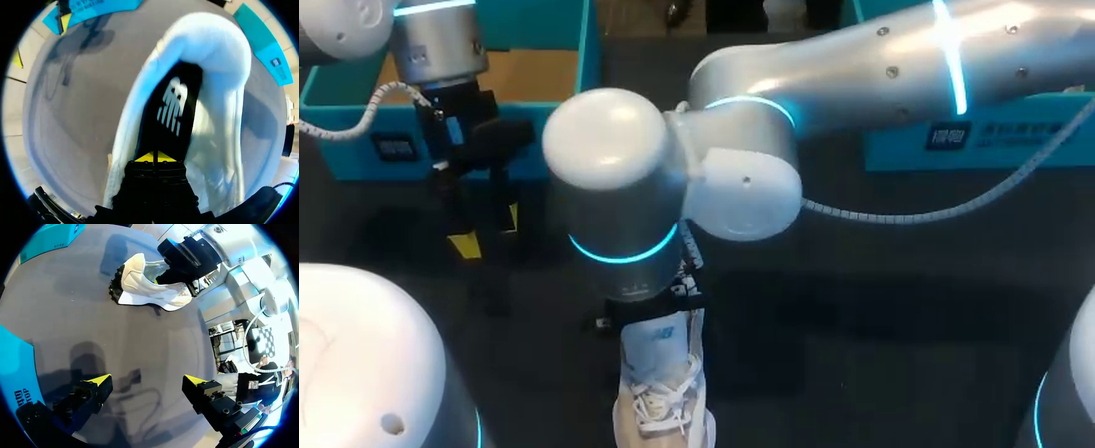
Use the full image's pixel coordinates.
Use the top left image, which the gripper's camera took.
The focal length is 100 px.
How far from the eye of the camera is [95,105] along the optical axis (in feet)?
0.43

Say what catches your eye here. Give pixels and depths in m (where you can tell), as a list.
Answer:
- shoe (219, 93): 0.140 m
- black insole (173, 107)

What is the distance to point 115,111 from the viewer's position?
0.13m

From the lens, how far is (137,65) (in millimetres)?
136

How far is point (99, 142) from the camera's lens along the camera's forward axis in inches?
5.16

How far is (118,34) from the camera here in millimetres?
135

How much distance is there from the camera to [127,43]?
0.445 ft

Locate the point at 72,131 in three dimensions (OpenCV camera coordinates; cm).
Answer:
(-15.1, 3.1, 12.8)

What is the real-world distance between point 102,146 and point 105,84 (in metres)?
0.10

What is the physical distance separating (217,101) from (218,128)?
45mm

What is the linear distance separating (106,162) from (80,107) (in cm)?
10.1

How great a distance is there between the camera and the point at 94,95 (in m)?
0.13

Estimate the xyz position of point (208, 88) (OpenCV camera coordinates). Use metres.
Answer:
(0.086, -0.043, 0.140)

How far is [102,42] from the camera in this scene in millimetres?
133

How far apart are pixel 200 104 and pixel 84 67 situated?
0.712 ft
